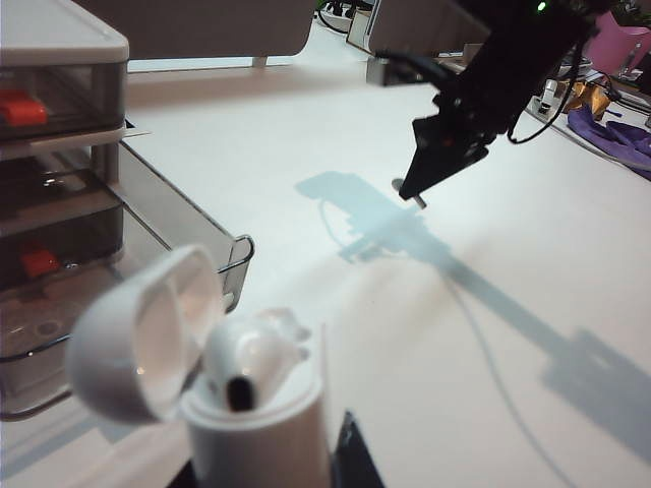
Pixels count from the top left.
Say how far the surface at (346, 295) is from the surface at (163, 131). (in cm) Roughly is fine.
30
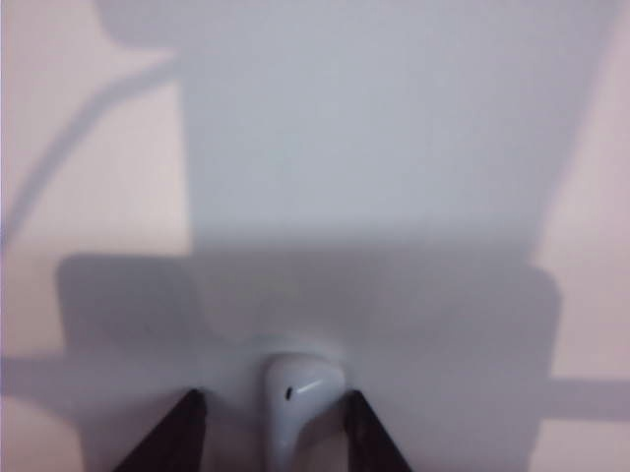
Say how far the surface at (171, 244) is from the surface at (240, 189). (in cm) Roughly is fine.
2
